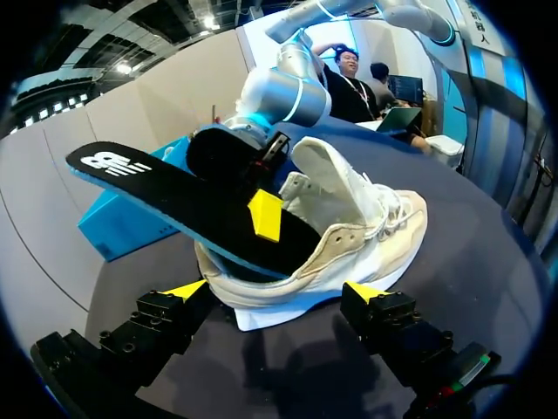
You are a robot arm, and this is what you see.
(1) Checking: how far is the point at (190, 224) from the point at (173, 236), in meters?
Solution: About 0.304 m apart.
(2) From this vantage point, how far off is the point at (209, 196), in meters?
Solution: The camera is 0.129 m from the point at (209, 196).
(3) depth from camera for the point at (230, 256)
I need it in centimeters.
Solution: 11.1 cm or so.
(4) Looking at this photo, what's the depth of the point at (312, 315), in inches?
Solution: Roughly 7.1 in.
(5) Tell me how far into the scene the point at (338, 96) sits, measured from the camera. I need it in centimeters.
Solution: Looks like 116.9 cm.
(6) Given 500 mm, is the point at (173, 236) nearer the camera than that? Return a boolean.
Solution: true
